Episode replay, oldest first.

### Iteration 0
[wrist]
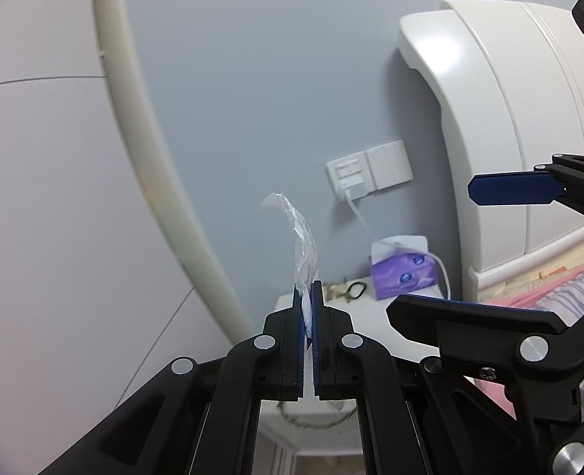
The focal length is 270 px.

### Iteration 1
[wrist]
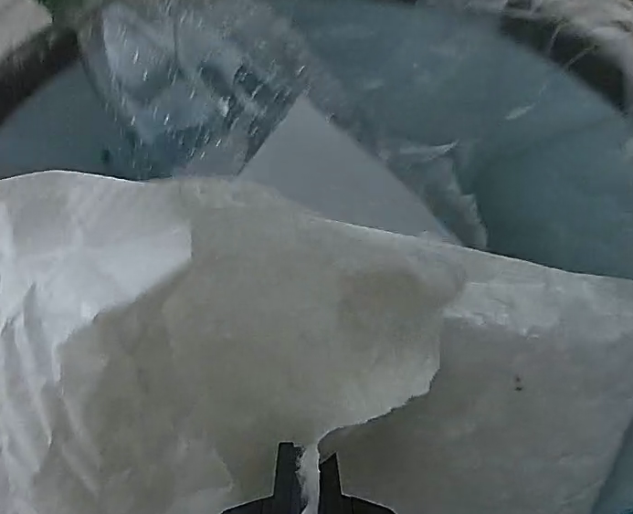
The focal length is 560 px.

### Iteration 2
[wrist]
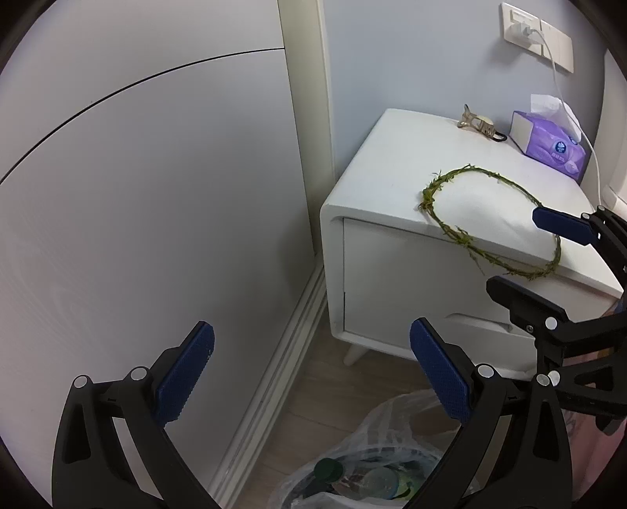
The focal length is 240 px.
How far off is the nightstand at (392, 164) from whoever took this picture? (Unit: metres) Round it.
0.22 meters.
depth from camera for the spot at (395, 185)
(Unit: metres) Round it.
0.20 meters.
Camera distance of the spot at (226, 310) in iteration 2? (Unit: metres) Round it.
0.32 meters.
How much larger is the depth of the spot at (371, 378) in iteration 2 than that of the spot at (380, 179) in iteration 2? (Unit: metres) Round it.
0.36 meters.
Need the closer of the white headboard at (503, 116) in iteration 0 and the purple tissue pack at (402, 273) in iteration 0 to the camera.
The white headboard.
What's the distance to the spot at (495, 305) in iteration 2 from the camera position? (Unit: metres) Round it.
0.19 meters.
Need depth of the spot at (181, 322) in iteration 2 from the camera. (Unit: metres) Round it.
0.23 meters.
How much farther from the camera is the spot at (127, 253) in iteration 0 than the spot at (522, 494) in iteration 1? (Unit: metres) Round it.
0.29 meters.
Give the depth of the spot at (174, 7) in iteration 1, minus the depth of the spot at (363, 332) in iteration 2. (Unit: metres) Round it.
-0.23 meters.
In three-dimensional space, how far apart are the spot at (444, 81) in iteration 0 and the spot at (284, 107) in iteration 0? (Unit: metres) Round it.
0.30 meters.
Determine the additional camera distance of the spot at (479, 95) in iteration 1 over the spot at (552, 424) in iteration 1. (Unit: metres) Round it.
0.04 meters.
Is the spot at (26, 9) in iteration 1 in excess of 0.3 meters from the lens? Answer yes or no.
No.
